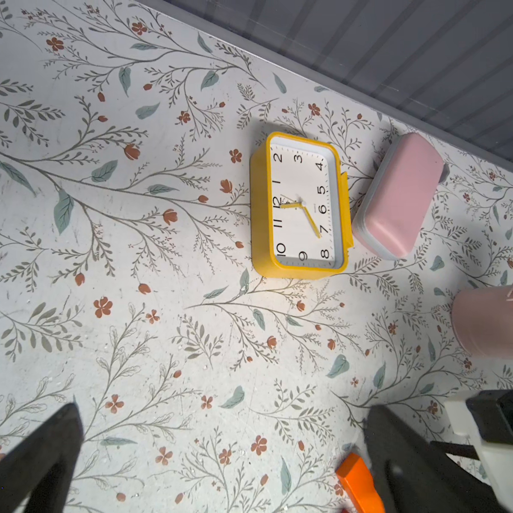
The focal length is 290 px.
**Question:** Distance of the pink pen pot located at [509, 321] from the gripper fingertips?
**Answer:** roughly 0.42 m

**Question:** How long is a straight line from the fingertips to the orange block?
**Answer:** roughly 0.29 m

